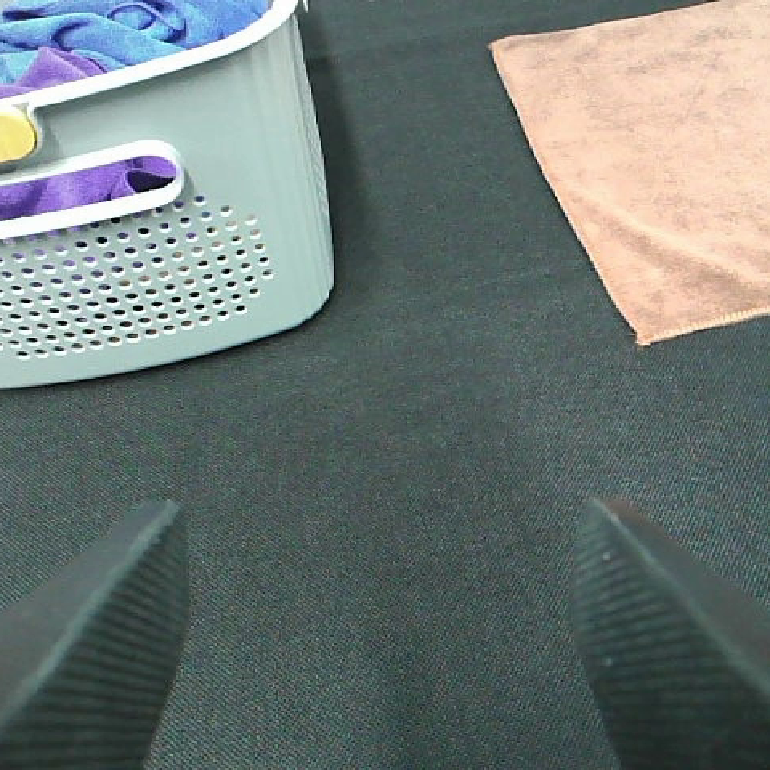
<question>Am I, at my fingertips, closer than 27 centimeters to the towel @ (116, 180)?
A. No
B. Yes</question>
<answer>A. No</answer>
